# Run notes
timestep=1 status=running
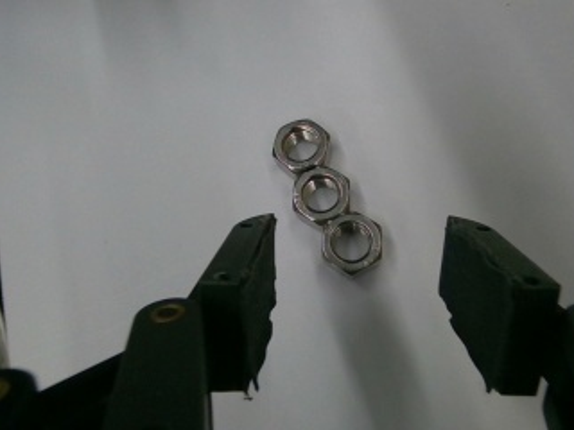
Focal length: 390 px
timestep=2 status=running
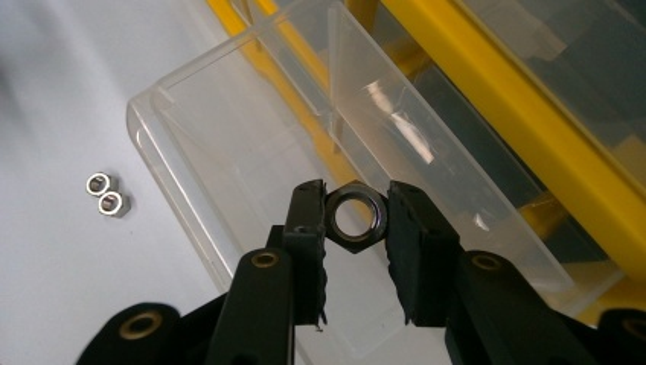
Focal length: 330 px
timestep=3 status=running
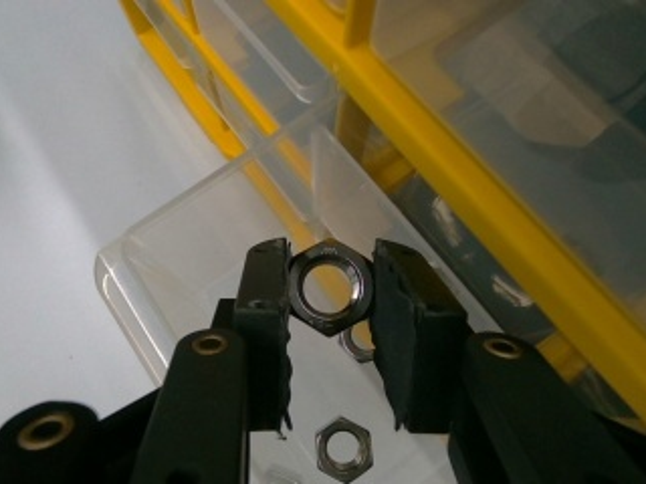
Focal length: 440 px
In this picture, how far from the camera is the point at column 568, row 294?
Approximately 10.1 centimeters.
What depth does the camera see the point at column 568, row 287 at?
Approximately 10.1 centimeters.
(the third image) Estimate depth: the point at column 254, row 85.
Approximately 21.0 centimeters.
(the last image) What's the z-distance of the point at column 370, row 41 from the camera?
Approximately 11.5 centimeters.
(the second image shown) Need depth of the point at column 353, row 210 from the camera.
Approximately 28.0 centimeters.
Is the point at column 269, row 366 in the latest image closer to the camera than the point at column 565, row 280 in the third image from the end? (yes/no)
Yes.
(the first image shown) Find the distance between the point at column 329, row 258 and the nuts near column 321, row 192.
Approximately 2.7 centimeters.
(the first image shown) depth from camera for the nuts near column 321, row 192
Approximately 15.1 centimeters.
